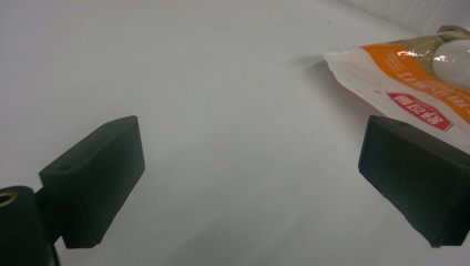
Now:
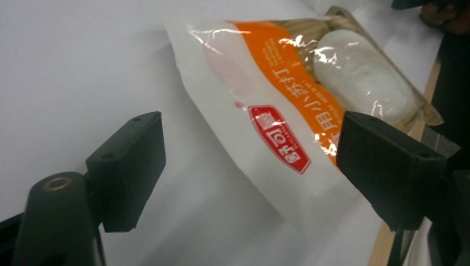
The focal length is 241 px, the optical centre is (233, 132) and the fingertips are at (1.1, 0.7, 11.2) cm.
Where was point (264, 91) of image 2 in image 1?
[395, 85]
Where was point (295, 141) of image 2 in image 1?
[435, 109]
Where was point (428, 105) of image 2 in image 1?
out of view
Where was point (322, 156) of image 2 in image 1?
[462, 121]
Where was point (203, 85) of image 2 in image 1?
[349, 81]
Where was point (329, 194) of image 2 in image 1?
out of view
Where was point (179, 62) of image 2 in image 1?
[331, 69]
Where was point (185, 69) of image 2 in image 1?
[335, 73]
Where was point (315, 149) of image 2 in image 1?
[454, 116]
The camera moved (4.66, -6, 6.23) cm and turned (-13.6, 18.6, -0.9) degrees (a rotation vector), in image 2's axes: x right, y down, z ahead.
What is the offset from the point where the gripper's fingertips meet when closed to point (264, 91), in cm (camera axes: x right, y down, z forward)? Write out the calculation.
In image 1: (395, 85)
Lens distortion: small
Corrected for the turn = (395, 85) rotated by (13.6, -18.6, 0.9) degrees = (307, 35)
Parallax in y = 35 - 91 = -56 px
Pixels from centre = 35 - 132 = -97 px
Depth = (focal length * move down - pixels from centre * move ahead) / parallax = (241 * (-6) - (-97) * 6.23) / (-56) = (-1446 - (-604.31)) / (-56) = -841.69 / (-56) = 15.0 cm
Right of the camera = (x - centre x) * depth / focal length = (264 - 233) * 15.0 / 241 = 1.9 cm
Down from the camera = (y - centre y) * depth / focal length = (91 - 132) * 15.0 / 241 = -2.6 cm
From the fingertips = (right, down, depth) - fingertips = (1.9, -2.6, 15.0) - (1.1, 0.7, 11.2) = (0.8, -3.3, 3.8) cm
Between the fingers? no
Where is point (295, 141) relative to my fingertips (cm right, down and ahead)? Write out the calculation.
In image 1: (435, 109)
Lens distortion: small
Corrected for the turn = (435, 109) rotated by (13.6, -18.6, 0.9) degrees = (333, 61)
Parallax in y = 61 - 141 = -80 px
Pixels from centre = 61 - 132 = -71 px
Depth = (focal length * move down - pixels from centre * move ahead) / parallax = (241 * (-6) - (-71) * 6.23) / (-80) = (-1446 - (-442.33)) / (-80) = -1003.67 / (-80) = 12.5 cm
Right of the camera = (x - centre x) * depth / focal length = (295 - 233) * 12.5 / 241 = 3.2 cm
Down from the camera = (y - centre y) * depth / focal length = (141 - 132) * 12.5 / 241 = 0.5 cm
From the fingertips = (right, down, depth) - fingertips = (3.2, 0.5, 12.5) - (1.1, 0.7, 11.2) = (2.1, -0.2, 1.3) cm
Between the fingers? maybe
